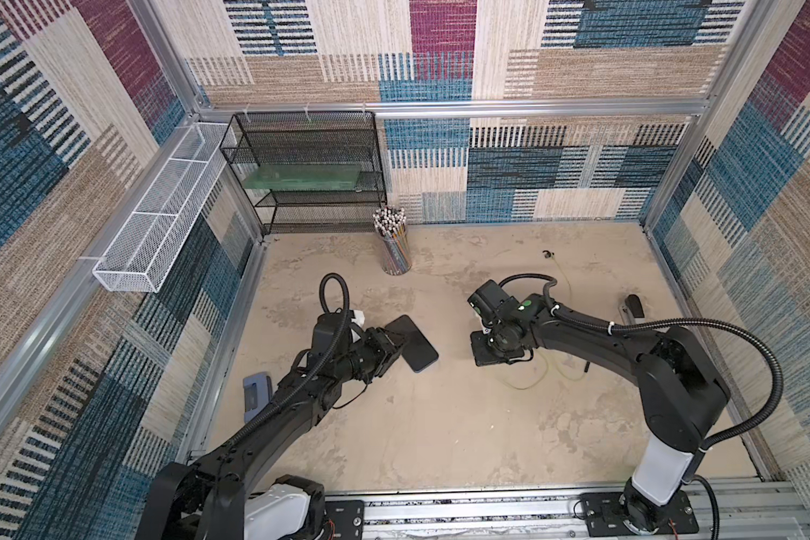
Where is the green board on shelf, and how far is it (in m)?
(274, 177), 0.996 m
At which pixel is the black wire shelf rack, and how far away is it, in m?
(302, 171), 1.089 m
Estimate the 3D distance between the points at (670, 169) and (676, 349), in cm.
75.7
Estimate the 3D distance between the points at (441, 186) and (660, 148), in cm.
59.1
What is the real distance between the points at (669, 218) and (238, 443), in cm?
118.2
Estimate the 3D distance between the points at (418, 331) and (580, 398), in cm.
39.6
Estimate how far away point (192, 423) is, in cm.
92.7
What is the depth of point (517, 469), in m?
0.81
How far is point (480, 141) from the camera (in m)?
1.06
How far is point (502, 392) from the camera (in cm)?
90.3
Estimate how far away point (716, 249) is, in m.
0.98
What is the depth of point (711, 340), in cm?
100.9
